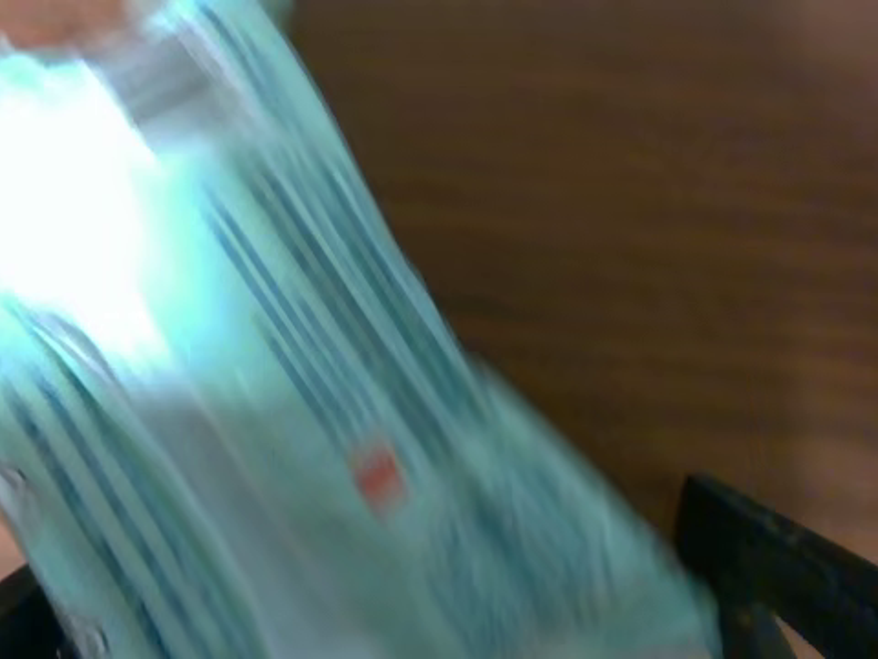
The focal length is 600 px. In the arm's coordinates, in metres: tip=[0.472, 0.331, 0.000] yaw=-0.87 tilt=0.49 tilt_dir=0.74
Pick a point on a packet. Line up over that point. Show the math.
Packet: at (112, 275)
Going straight down, the gripper lands at: (388, 545)
Error right in the image ≈ -0.039 m
Error up in the image ≈ 0.041 m
Image right, in the arm's axes = (cos(yaw), sin(yaw)) = (cos(-0.87), sin(-0.87)) = (0.645, -0.764)
Image up, in the arm's axes = (-sin(yaw), cos(yaw)) = (0.764, 0.645)
Move = error right × image right + error up × image up = -0.039 × (0.645, -0.764) + 0.041 × (0.764, 0.645) = (0.006, 0.056) m
New position = tip + move = (0.472, 0.331) + (0.006, 0.056) = (0.478, 0.387) m
Length of the move = √(0.006² + 0.056²) = 0.056 m
Already lined up (within 0.02 m)? 0.056 ≥ 0.02, so no
